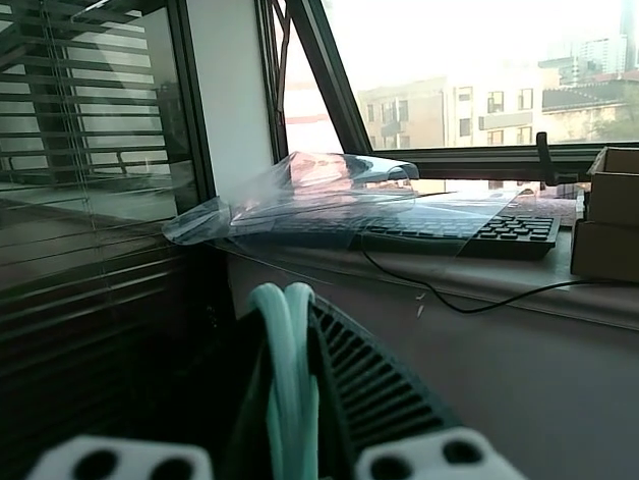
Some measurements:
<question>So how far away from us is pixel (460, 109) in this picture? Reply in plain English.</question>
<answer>29.6 in or so.</answer>
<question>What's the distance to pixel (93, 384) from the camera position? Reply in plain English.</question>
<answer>Looks like 25.5 in.</answer>
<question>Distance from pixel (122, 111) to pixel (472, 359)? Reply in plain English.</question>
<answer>Somewhere around 21.6 in.</answer>
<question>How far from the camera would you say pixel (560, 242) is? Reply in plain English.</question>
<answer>Depth: 19.3 in.</answer>
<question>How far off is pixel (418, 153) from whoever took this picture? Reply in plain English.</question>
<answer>Somewhere near 31.9 in.</answer>
